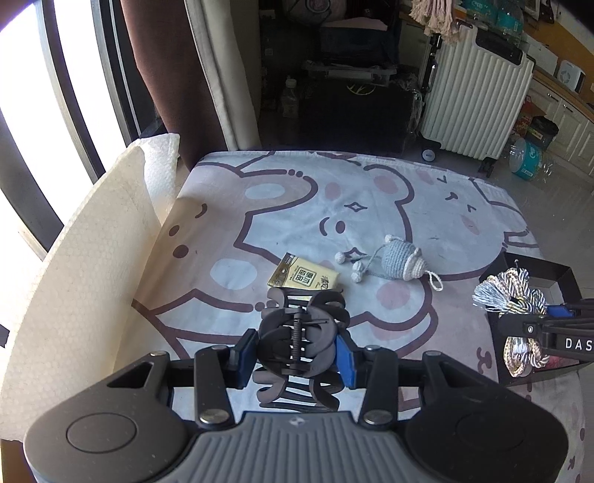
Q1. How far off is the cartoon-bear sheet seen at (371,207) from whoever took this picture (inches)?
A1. 17.2

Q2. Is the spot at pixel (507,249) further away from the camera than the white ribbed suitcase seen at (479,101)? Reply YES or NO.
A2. NO

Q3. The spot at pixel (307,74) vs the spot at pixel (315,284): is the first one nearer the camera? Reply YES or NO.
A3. NO

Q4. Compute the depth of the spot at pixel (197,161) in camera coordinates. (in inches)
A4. 20.7

